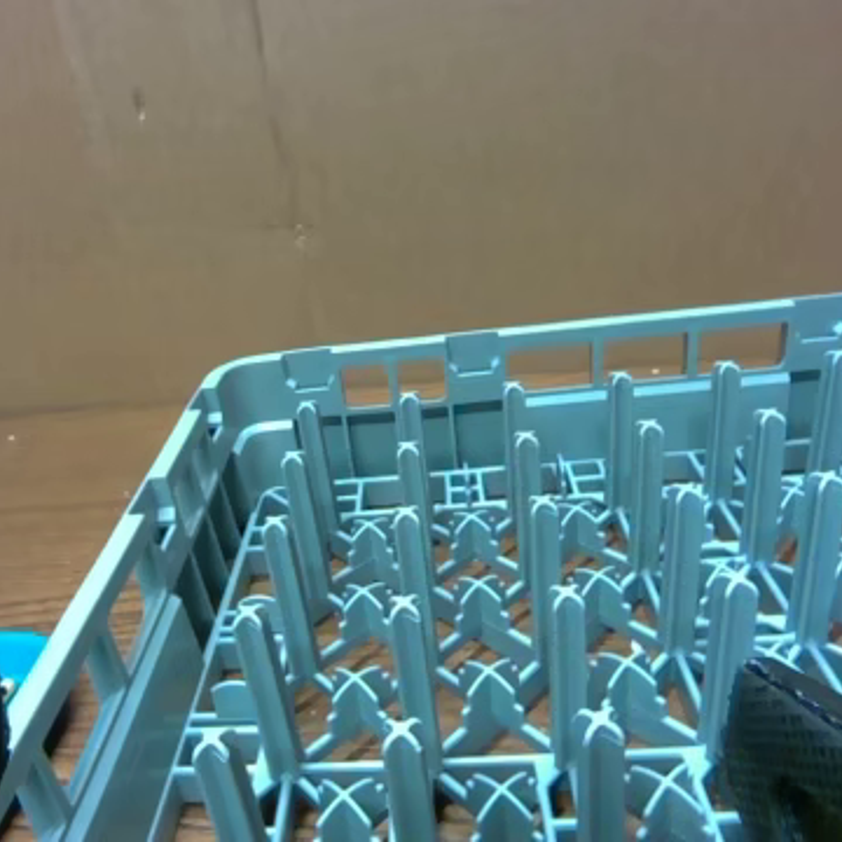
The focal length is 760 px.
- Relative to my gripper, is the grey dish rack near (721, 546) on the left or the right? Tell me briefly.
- Right, as far as I can tell.
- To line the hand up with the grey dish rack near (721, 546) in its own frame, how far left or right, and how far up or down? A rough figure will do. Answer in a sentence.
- Move the gripper 17 centimetres to the right and 14 centimetres down.
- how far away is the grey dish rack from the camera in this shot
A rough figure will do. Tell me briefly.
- Roughly 36 centimetres from the viewpoint.
